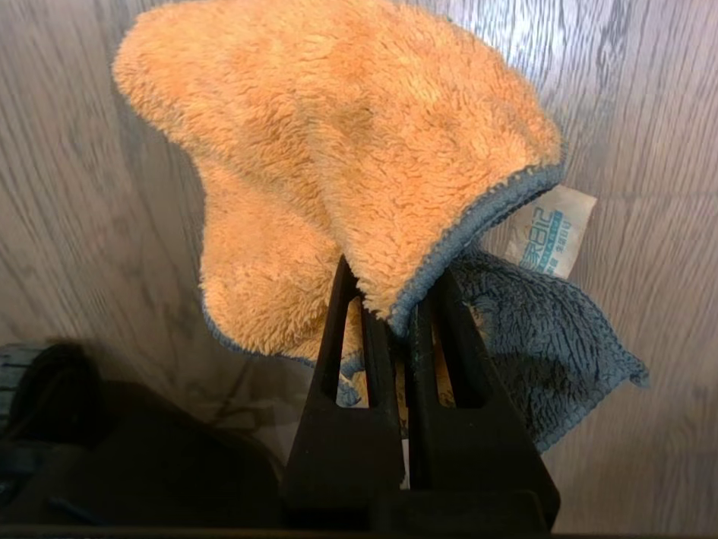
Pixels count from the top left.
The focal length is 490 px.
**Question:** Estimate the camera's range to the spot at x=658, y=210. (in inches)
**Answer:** 17.1 in.

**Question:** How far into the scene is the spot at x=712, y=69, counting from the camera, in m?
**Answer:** 0.390 m.

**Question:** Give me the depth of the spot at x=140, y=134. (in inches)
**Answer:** 17.1 in.

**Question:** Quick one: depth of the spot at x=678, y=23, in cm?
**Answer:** 37.8 cm.

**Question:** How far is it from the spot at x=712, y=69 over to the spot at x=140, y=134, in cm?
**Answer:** 48.1 cm.

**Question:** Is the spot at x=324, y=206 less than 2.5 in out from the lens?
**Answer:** Nope.

